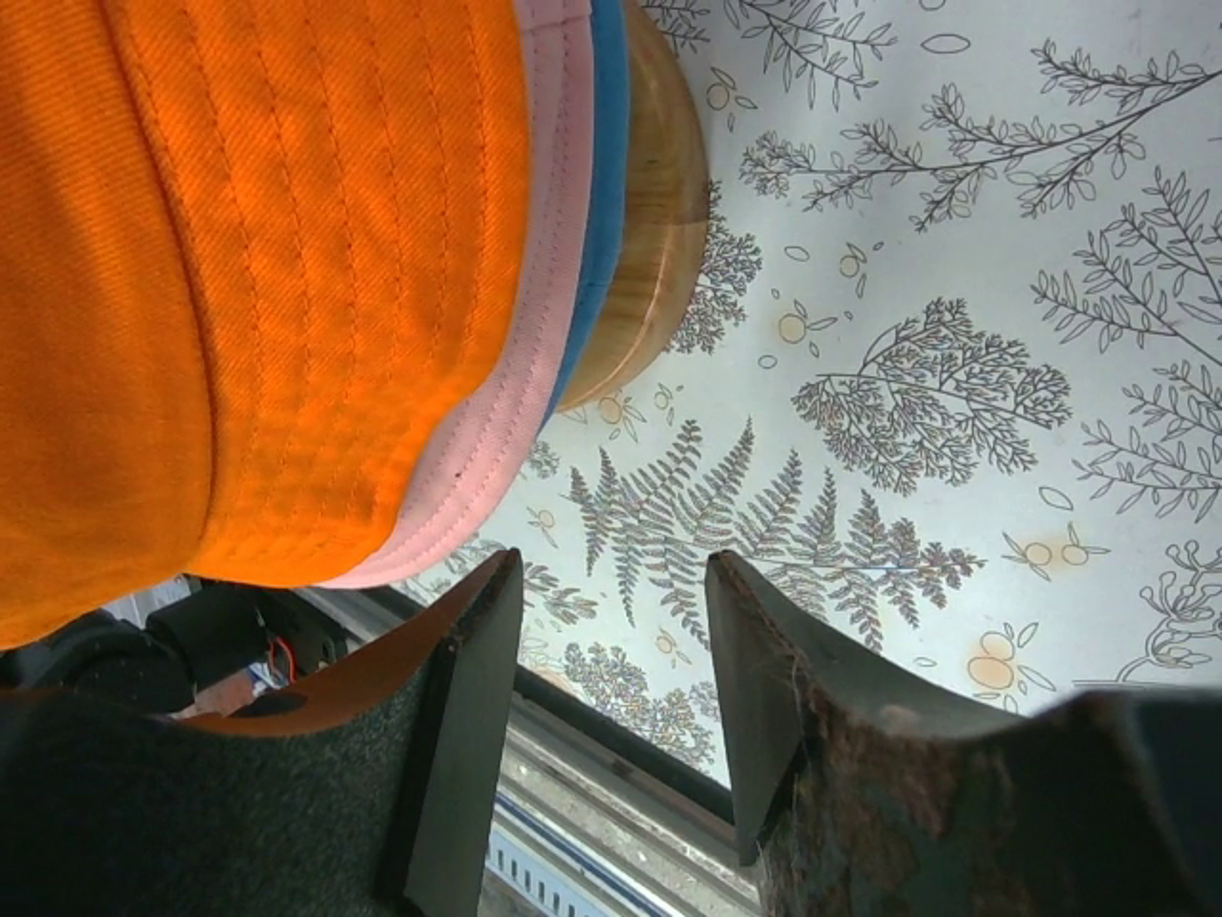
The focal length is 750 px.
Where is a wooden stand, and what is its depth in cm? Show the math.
Location: (669, 170)
Opposite edges: (622, 386), (674, 60)
Size in the image = √((674 - 622)² + (386 - 60)²) = 330 px
True size ≈ 10.5 cm
Distance = focal length × true size / size in the image = 750 × 10.5 / 330 = 23.9 cm
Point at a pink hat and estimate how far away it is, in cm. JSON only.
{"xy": [478, 449], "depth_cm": 18.4}
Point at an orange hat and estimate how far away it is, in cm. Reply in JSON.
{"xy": [264, 195], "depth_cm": 11.1}
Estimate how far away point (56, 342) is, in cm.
10.3
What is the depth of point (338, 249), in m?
0.122
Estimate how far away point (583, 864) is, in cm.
39.6
